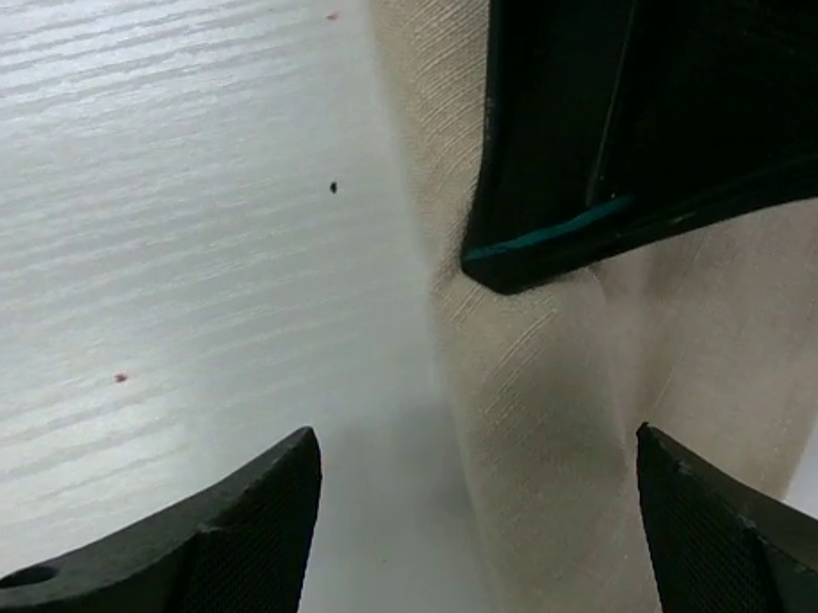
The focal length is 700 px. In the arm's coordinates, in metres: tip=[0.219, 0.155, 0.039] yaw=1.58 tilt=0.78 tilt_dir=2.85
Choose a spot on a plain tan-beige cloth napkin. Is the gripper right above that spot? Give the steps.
Plain tan-beige cloth napkin: pixel (710, 334)
Going straight down, the gripper lands at: (457, 426)
Offset right in the picture ≈ 0.079 m
Offset up in the picture ≈ 0.017 m
Picture right, in the arm's axes = (cos(yaw), sin(yaw)) = (cos(1.58), sin(1.58)) = (-0.009, 1.000)
Picture up, in the arm's axes = (-sin(yaw), cos(yaw)) = (-1.000, -0.009)
Move = offset right × picture right + offset up × picture up = 0.079 × (-0.009, 1.000) + 0.017 × (-1.000, -0.009) = (-0.018, 0.079) m
New position = tip + move = (0.219, 0.155) + (-0.018, 0.079) = (0.201, 0.234) m
Length of the move = √((-0.018)² + 0.079²) = 0.081 m
Lined up (within 0.02 m)? 0.081 ≥ 0.02, so no
